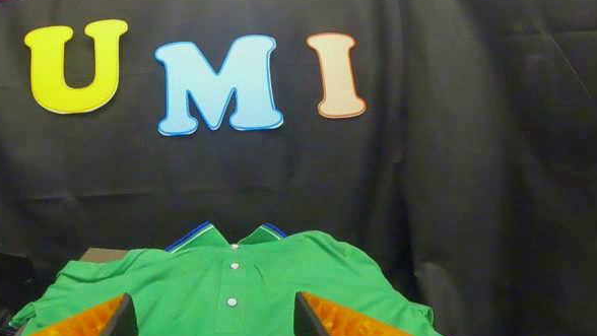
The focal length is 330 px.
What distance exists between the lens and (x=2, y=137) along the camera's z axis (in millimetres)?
674

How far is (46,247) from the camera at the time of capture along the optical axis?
758mm

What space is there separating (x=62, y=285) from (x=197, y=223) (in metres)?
0.662

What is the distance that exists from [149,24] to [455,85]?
907 mm

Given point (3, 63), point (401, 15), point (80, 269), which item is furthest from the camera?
point (401, 15)

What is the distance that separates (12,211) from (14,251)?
0.480 feet

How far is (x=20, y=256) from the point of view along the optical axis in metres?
0.324

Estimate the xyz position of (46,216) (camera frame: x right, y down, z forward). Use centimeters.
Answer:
(-72.4, 17.4, 76.0)

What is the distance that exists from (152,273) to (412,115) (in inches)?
35.06

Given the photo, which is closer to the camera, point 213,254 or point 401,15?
point 213,254

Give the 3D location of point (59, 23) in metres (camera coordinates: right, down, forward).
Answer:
(-0.691, -0.510, 0.720)

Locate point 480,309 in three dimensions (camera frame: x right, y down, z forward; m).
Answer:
(0.541, 0.442, 0.753)

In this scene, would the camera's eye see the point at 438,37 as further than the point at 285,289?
Yes

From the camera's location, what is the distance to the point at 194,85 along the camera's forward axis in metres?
0.871

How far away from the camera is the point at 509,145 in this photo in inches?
29.02

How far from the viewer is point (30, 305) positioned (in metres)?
0.218

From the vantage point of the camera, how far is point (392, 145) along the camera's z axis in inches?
39.52

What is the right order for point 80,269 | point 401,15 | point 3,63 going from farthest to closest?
point 401,15 → point 3,63 → point 80,269

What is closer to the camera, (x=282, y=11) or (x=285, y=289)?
(x=285, y=289)

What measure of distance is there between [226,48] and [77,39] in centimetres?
45.8

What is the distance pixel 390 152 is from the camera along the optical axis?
39.60 inches

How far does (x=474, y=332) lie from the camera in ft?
2.453

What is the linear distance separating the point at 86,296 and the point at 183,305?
3.89 inches
